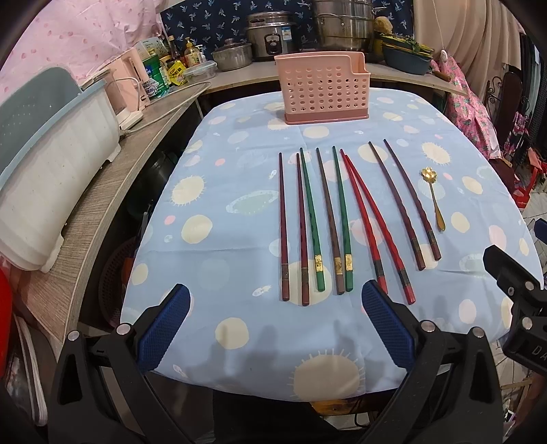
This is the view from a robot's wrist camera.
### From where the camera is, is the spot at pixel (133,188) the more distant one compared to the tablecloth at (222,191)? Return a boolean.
true

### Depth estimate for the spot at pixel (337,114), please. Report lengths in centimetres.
38.0

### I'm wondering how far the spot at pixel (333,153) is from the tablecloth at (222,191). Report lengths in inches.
7.4

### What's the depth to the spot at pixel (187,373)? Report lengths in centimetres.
16.3

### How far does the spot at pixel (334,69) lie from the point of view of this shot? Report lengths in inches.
11.9

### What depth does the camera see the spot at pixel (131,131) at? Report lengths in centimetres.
41.2

